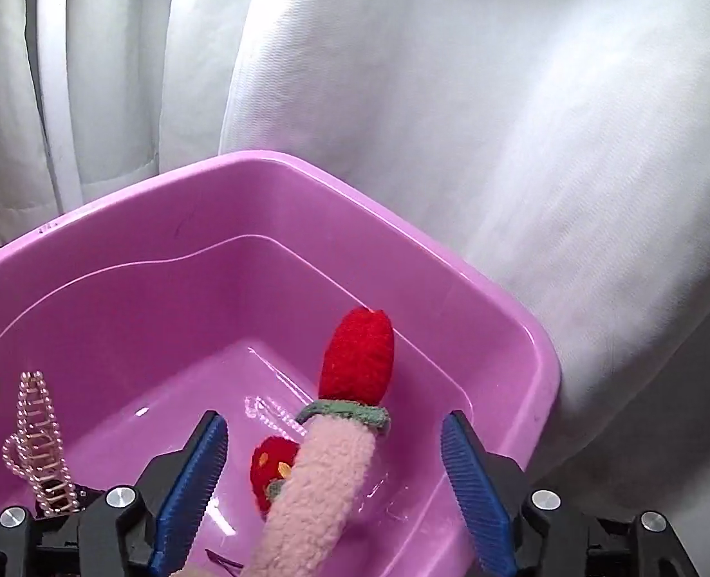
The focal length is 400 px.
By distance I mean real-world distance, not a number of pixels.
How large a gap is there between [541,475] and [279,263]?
0.26 metres

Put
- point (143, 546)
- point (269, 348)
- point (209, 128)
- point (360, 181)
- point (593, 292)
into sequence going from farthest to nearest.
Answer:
point (209, 128), point (269, 348), point (360, 181), point (593, 292), point (143, 546)

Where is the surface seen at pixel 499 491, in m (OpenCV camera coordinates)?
(0.034, 0.046, 0.078)

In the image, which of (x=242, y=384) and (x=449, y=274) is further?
(x=242, y=384)

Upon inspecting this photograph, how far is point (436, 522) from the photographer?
0.13m

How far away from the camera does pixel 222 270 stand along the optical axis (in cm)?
29.7

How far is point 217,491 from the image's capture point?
0.27 metres

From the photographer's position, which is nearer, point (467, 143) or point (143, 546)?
point (143, 546)

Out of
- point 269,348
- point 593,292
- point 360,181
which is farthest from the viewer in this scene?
point 269,348

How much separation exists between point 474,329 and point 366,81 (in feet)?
0.59

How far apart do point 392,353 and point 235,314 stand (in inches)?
7.48

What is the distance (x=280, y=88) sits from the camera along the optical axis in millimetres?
234

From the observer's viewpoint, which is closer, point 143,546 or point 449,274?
point 143,546

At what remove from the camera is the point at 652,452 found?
22.7 cm

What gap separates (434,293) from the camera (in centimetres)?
23.1

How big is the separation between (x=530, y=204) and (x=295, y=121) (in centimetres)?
16.2

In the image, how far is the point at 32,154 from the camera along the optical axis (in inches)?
12.07

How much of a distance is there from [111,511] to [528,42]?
0.954 ft

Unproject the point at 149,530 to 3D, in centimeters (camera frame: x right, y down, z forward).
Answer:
(-4.1, 4.8, 6.1)

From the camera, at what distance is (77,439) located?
245mm

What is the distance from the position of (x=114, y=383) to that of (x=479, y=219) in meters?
0.30

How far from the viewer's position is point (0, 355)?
0.17 meters

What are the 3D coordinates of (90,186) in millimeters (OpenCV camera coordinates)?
(-316, -133, 393)
